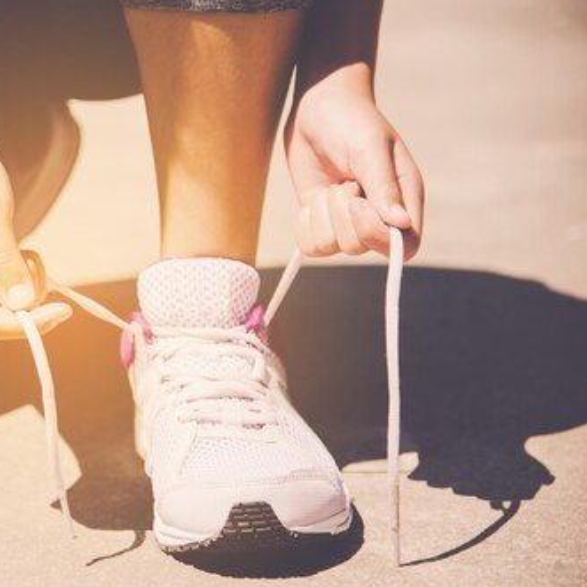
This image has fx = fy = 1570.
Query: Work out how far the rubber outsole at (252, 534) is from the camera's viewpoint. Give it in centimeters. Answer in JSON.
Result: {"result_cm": 75.7}
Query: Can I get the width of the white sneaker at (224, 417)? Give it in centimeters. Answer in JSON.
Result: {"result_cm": 7.9}
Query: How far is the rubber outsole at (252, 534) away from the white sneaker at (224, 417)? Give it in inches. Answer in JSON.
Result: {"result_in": 2.6}
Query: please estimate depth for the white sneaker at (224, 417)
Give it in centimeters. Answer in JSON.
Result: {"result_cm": 79.4}
